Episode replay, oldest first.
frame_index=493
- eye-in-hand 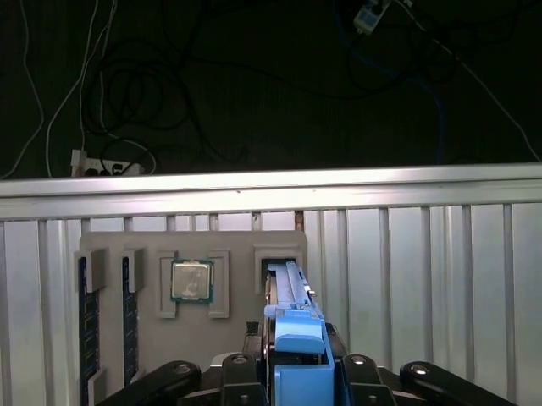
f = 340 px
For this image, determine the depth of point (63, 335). 31.1 cm.
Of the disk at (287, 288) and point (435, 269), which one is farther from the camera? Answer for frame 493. Point (435, 269).
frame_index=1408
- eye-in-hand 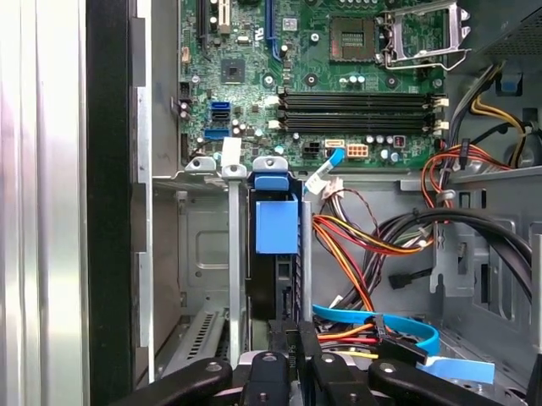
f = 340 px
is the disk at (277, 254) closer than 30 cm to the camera Yes.
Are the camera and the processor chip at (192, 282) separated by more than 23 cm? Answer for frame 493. Yes.
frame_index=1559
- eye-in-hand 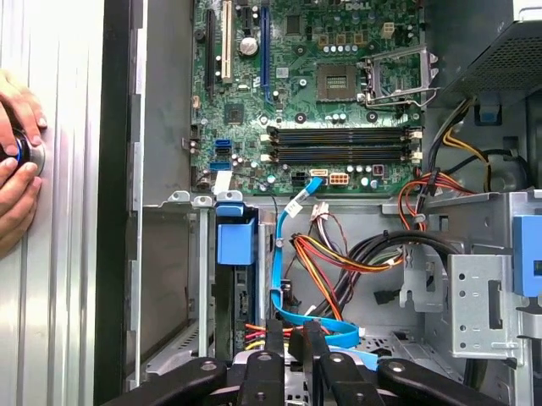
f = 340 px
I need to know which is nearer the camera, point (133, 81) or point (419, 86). Point (133, 81).
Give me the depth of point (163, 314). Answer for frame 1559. 30.0 cm.
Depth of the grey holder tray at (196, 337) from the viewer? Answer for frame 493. 30.6 cm.
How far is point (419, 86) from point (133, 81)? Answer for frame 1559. 27.7 cm.
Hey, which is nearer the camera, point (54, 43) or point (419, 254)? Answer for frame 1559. Point (419, 254).
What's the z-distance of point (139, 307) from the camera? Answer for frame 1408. 15.6 cm.
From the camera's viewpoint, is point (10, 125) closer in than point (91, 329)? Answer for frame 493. No.
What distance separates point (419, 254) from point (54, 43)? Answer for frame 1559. 49.0 cm.
